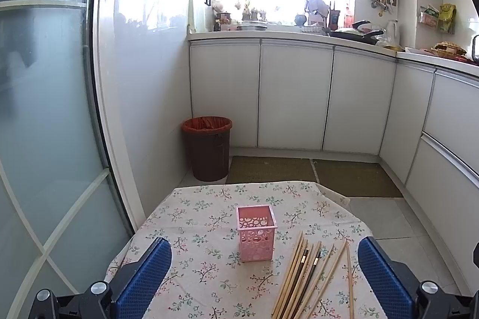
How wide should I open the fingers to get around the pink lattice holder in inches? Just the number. 2.7
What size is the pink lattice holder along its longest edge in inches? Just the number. 4.6
